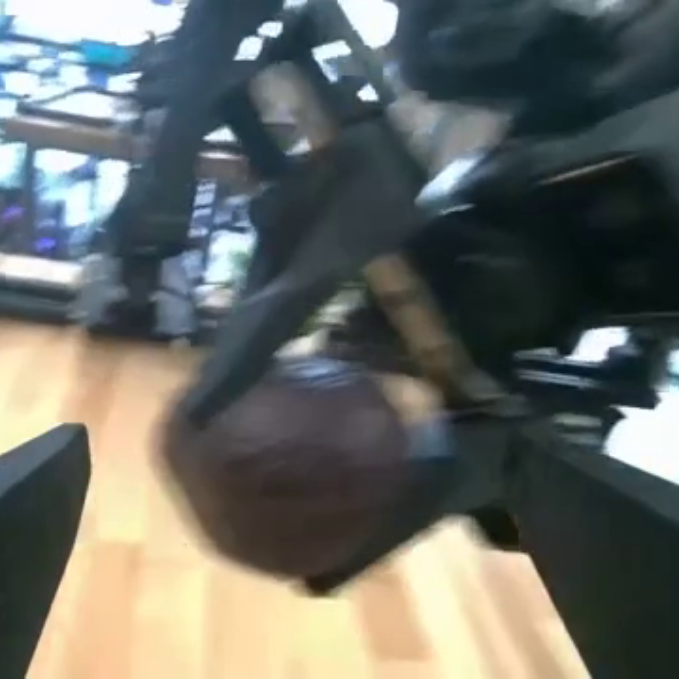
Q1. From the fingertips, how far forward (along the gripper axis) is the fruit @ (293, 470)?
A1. 0.8in.

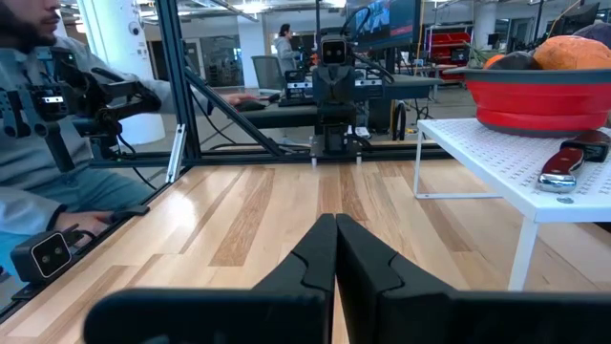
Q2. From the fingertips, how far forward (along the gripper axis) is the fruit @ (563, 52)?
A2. 10.9in.

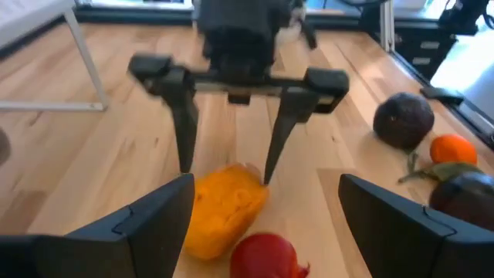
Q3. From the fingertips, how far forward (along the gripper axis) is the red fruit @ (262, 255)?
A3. 1.3in.

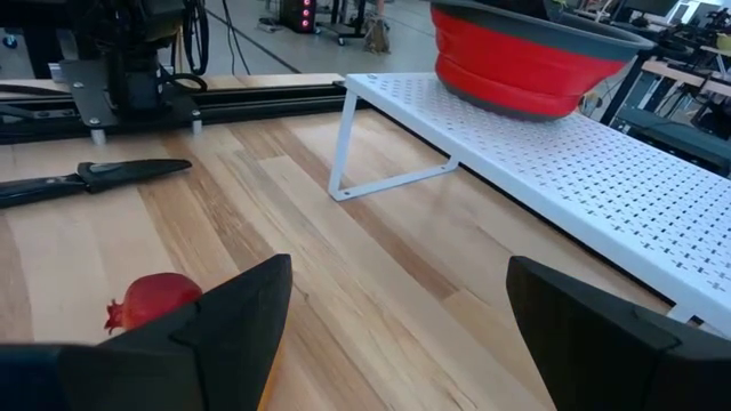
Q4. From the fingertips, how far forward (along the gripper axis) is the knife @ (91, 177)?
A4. 9.1in.

